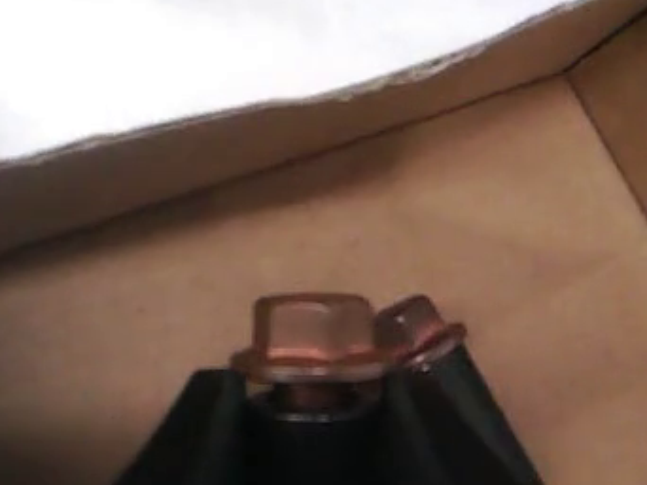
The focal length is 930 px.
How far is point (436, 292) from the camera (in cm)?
18.0
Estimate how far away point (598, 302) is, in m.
0.189
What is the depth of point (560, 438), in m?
0.179
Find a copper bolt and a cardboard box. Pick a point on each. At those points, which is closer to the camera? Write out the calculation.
Copper bolt: at (409, 326), depth ≈ 17.3 cm
Cardboard box: at (640, 186), depth ≈ 19.6 cm
Depths: 17.3 < 19.6
Answer: copper bolt
